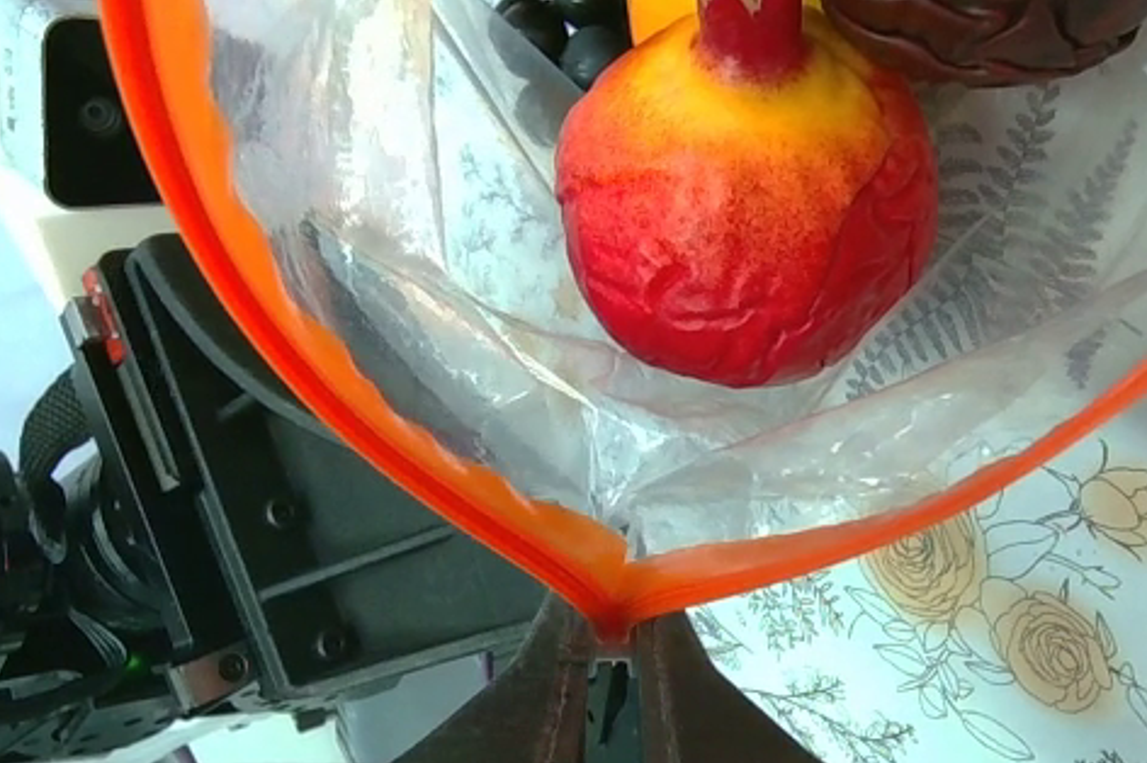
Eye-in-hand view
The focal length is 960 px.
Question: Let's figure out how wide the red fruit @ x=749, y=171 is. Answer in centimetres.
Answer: 5.8 cm

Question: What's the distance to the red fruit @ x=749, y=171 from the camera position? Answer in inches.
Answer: 5.4 in

